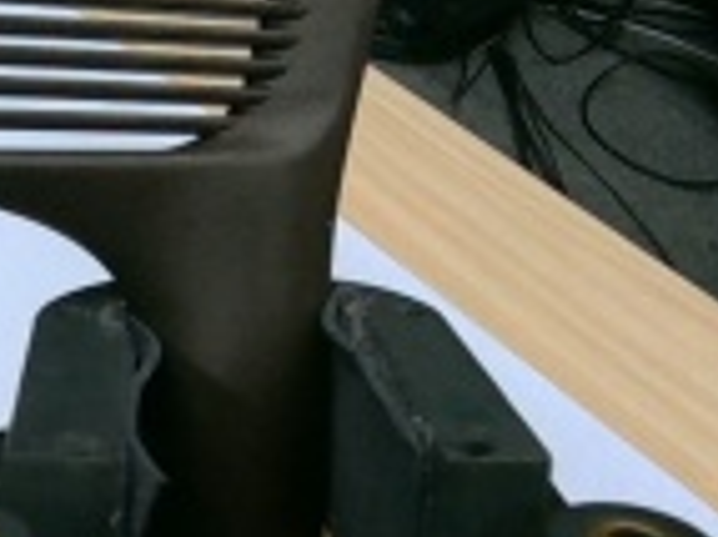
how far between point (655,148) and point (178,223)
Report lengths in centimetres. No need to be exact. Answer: 157 cm.
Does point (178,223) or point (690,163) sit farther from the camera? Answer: Point (690,163).
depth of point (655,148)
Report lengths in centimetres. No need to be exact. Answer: 160 cm.
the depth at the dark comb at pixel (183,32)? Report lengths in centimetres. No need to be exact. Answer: 9 cm.
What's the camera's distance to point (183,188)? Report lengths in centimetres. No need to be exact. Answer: 9 cm.
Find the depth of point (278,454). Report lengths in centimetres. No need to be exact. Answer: 9 cm.
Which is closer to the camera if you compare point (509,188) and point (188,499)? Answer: Point (188,499).
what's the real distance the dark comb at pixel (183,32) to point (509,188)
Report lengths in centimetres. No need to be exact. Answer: 31 cm.
